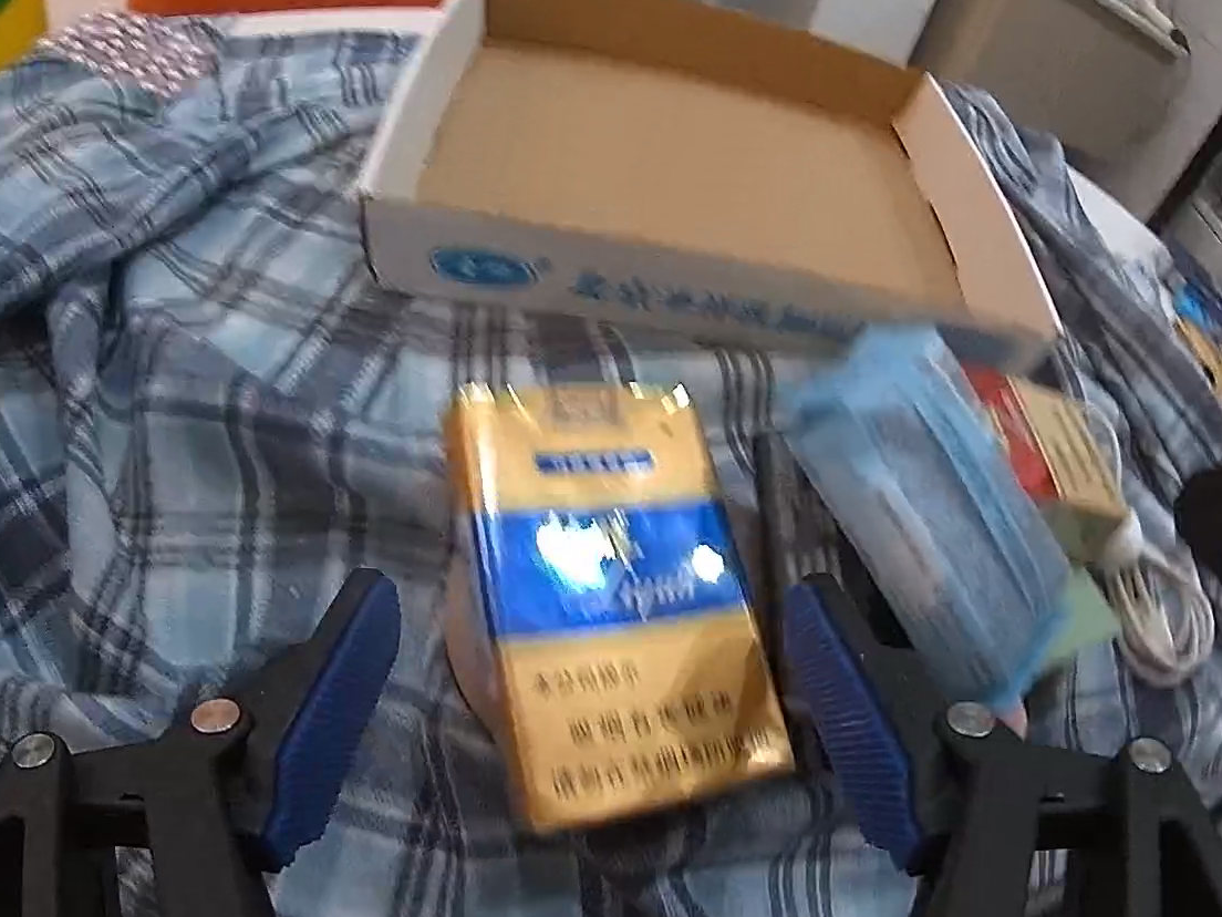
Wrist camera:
What horizontal direction, left or right, takes the blue plaid cloth at 69,400 to the cardboard box at 598,151 in this picture? Right
Toward the blue plaid cloth at 69,400: does the cardboard box at 598,151 go closer to the camera or farther from the camera? Closer
With the gripper camera view in mind, would the yellow cigarette pack be wider than 1 inch? Yes
